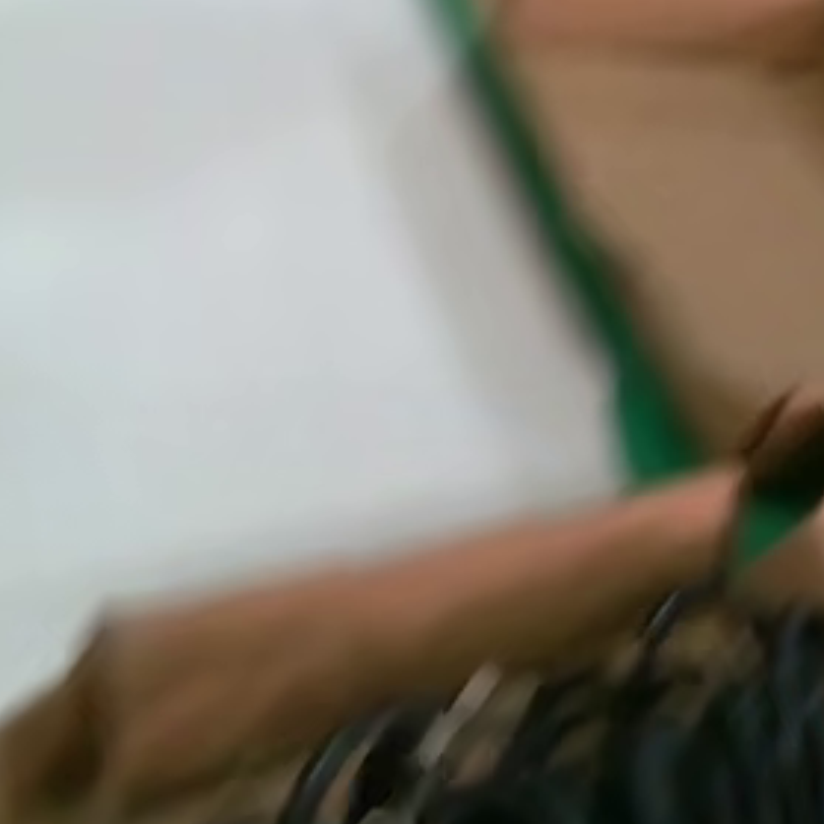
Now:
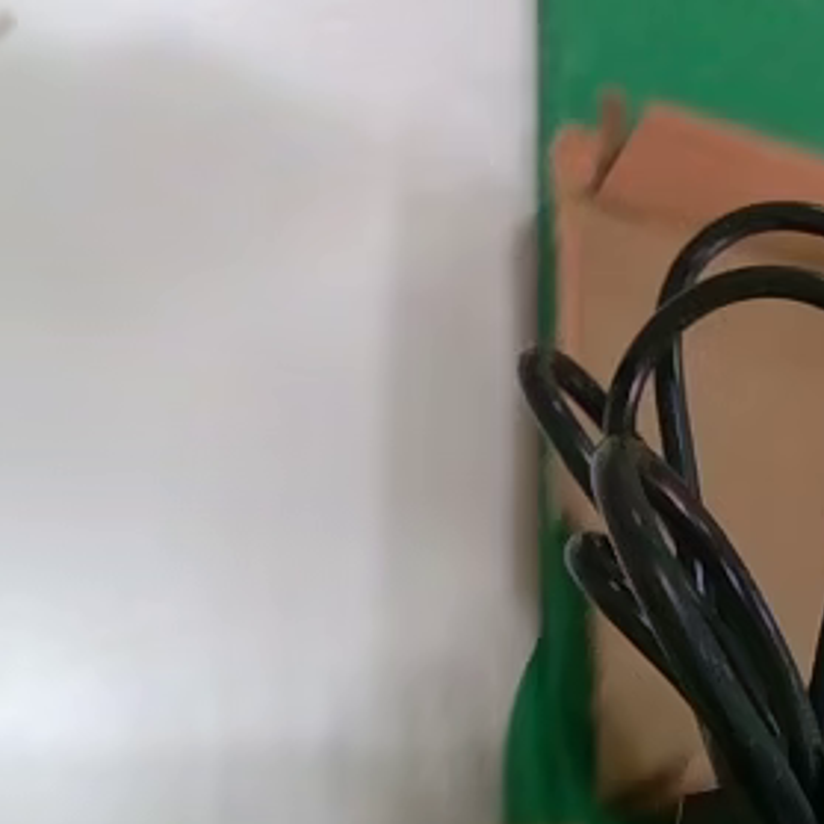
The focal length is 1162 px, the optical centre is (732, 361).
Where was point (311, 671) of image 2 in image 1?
[436, 439]
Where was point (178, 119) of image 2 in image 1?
[112, 34]
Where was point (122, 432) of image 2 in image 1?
[184, 289]
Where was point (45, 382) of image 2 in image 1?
[97, 262]
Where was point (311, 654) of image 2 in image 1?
[429, 426]
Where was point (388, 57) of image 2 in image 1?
out of view
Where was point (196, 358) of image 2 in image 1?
[221, 220]
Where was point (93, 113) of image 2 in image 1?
[31, 42]
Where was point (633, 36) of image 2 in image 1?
out of view
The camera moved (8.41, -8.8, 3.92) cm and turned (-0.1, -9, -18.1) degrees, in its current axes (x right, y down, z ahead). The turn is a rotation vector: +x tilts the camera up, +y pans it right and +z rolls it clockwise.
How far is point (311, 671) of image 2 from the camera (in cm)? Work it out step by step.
Match in image 1: (436, 439)
Lens distortion: small
Without the rotation = (436, 439) rotated by (0.1, 9, 18.1) degrees = (613, 370)
Parallax in x = 613 - 311 = 302 px
Pixels from centre = 613 - 732 = -119 px
Depth = (focal length × move right - pixels from centre × move ahead) / parallax = (1162 × 8.41 - (-119) × 3.92) / 302 = (9772.42 - (-466.48)) / 302 = 10238.9 / 302 = 33.9 cm
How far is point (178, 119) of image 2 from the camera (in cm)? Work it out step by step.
Match in image 1: (112, 34)
Lens distortion: too large to triangulate
Estimated depth ≈ 40.5 cm
